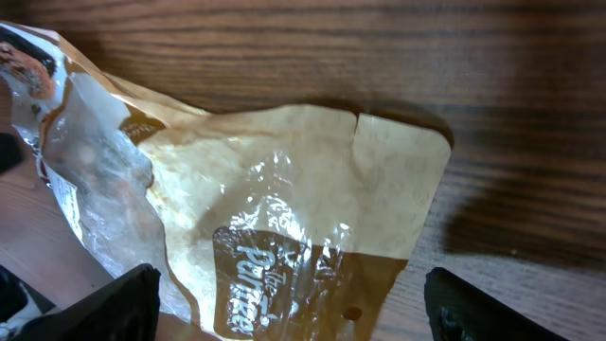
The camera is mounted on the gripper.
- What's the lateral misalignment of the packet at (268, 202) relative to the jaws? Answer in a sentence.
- Measured left/right from the fingertips, the packet at (268, 202) sits 1.2 cm to the left.
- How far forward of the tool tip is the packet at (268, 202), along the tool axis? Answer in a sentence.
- Along the gripper's pointing direction, the packet at (268, 202) lies ahead of the fingertips by 2.6 cm.
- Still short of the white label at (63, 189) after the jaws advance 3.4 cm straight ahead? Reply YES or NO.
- YES.
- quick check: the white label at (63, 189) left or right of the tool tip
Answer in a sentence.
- Relative to the gripper, the white label at (63, 189) is on the left.
